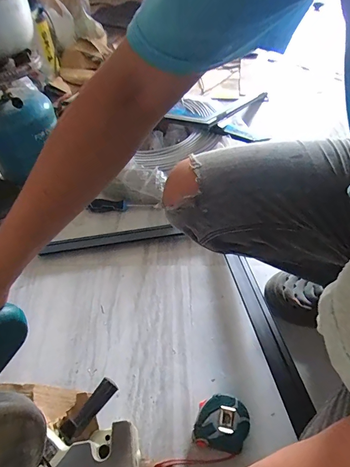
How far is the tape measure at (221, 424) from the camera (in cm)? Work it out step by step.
Opposite edges: (230, 396), (215, 450)
Actual size ≈ 9.1 cm
Size in pixels = √((230 − 215)² + (450 − 396)²) = 56 px
Focal length ≈ 330 px
Distance from the camera = focal length × actual size ÷ size in pixels = 330 × 9.1 ÷ 56 = 53.6 cm
